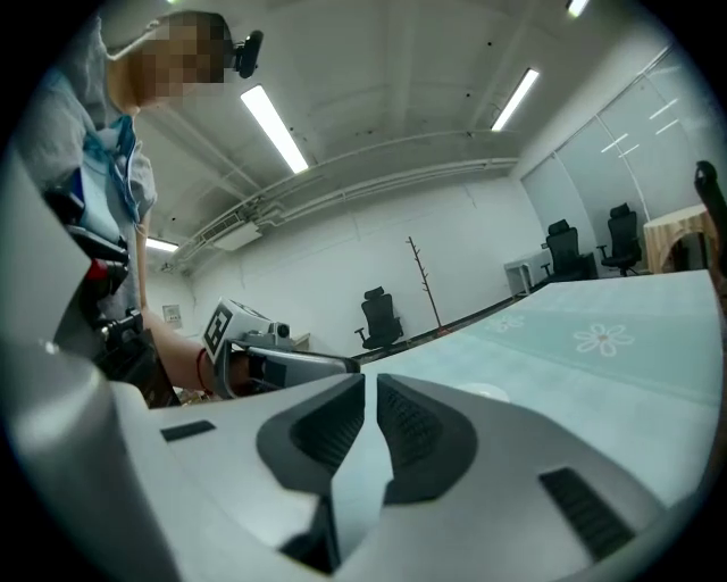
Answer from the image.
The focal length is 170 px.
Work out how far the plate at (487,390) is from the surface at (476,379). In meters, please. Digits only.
0.05

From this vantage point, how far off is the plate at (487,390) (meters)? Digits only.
0.29

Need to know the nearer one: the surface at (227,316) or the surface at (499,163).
surface at (227,316)

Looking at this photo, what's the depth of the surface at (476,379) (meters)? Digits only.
0.35

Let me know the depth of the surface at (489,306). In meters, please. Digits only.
2.96

